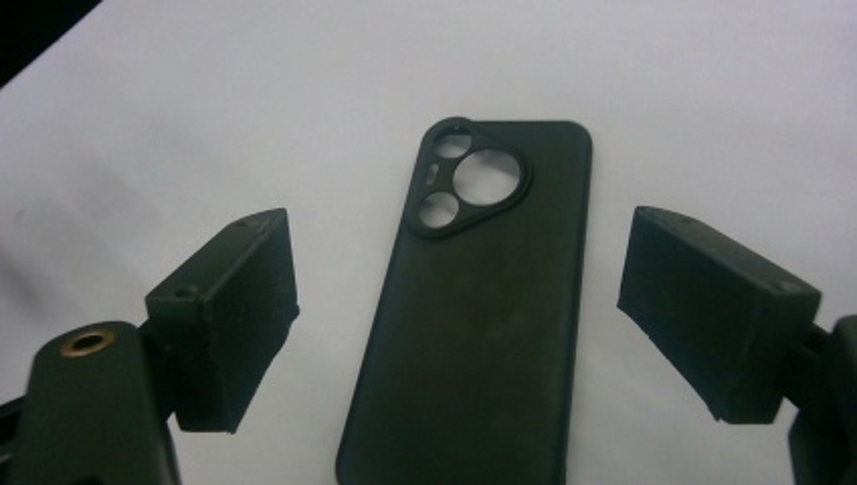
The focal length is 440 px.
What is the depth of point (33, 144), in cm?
31.7
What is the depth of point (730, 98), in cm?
18.8
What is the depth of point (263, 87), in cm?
27.5
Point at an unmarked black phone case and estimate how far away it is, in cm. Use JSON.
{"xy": [461, 401], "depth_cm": 15.2}
